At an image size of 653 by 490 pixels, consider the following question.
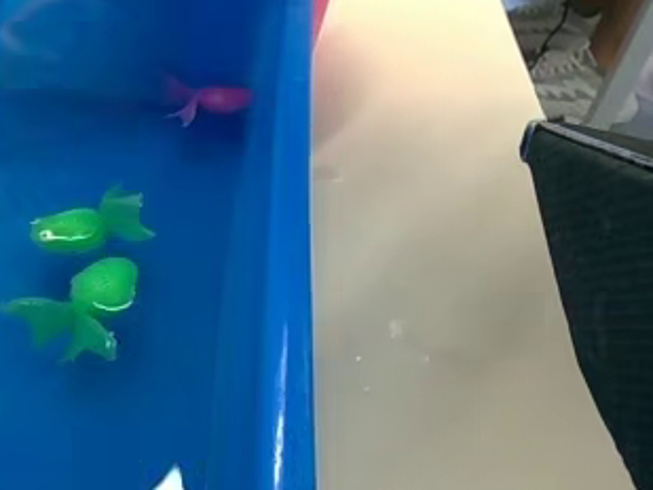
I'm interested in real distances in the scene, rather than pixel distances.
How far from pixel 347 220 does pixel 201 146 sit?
2.46 inches

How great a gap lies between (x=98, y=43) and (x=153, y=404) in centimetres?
15.0

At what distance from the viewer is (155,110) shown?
0.324m

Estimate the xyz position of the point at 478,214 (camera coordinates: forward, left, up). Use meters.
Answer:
(0.349, -0.060, 0.013)

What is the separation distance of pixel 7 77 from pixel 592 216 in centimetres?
28.0

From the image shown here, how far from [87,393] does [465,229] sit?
17.4 cm

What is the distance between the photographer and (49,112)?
0.316 metres

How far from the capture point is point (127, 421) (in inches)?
8.67

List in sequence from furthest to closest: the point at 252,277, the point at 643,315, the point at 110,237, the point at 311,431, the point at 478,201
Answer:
the point at 478,201 > the point at 110,237 > the point at 252,277 > the point at 311,431 > the point at 643,315

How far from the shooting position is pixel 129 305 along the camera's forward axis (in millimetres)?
246

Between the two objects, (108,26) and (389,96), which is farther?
(389,96)

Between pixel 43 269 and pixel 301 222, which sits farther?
pixel 43 269

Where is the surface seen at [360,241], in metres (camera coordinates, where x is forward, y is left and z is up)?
(0.313, -0.011, 0.001)

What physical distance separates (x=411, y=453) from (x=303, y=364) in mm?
92

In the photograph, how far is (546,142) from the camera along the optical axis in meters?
0.099

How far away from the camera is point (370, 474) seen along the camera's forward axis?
238mm

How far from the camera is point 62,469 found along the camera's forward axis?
0.680 feet

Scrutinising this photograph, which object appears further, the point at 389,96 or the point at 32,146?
the point at 389,96

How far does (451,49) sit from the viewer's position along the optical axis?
1.470ft

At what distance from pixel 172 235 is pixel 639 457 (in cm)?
21.1

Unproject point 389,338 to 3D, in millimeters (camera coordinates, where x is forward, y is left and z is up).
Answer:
(281, -20, -31)

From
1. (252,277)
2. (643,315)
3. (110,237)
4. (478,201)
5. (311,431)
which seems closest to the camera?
(643,315)

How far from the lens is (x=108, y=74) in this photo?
314 millimetres
